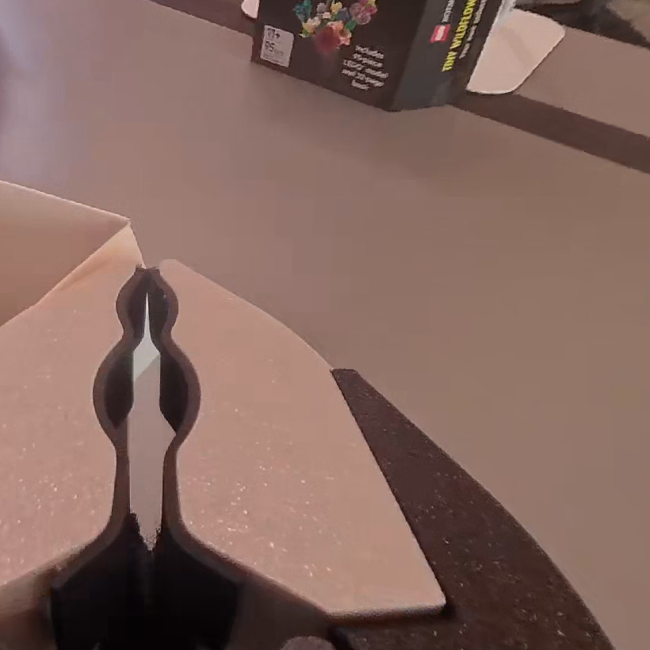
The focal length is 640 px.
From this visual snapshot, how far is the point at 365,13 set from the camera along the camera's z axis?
0.415m

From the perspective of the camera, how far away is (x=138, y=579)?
0.666 feet

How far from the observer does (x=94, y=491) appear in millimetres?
72

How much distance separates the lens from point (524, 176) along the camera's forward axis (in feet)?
1.381

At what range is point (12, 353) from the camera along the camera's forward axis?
0.293 feet
